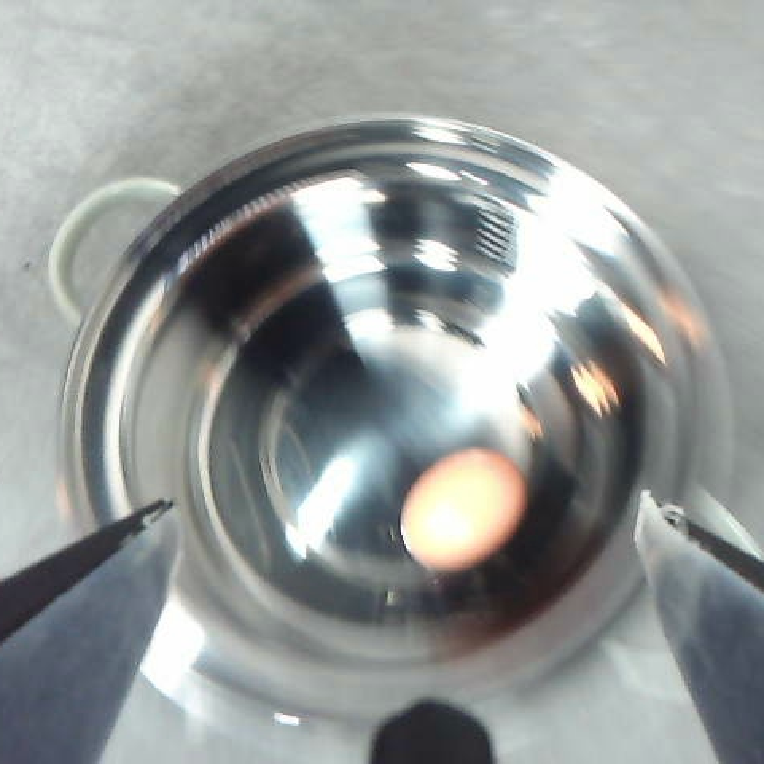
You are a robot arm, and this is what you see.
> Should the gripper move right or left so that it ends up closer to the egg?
right
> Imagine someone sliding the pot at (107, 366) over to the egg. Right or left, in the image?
right
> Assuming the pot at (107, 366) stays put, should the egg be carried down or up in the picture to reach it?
up
